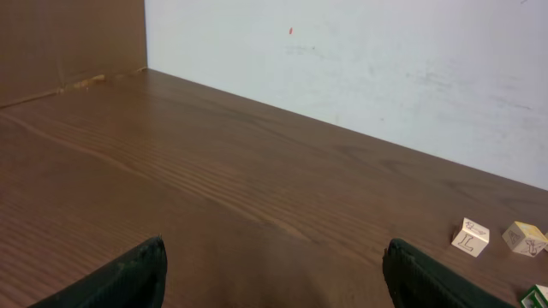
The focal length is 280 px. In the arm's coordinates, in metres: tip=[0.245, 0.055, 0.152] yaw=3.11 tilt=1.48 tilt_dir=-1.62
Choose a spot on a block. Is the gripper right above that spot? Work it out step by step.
Block: pixel (471, 239)
Spot straight below the gripper: below the picture
Offset right in the picture ≈ 0.274 m
Offset up in the picture ≈ 0.175 m
Picture right, in the arm's axes = (cos(yaw), sin(yaw)) = (cos(3.11), sin(3.11)) = (-1.000, 0.032)
Picture up, in the arm's axes = (-sin(yaw), cos(yaw)) = (-0.032, -1.000)
Move = offset right × picture right + offset up × picture up = 0.274 × (-1.000, 0.032) + 0.175 × (-0.032, -1.000) = (-0.280, -0.166) m
Target = tip + move = (0.245, 0.055) + (-0.280, -0.166) = (-0.035, -0.111) m
Length of the move = √((-0.280)² + (-0.166)²) = 0.326 m
Lined up (within 0.02 m)? 0.326 ≥ 0.02, so no
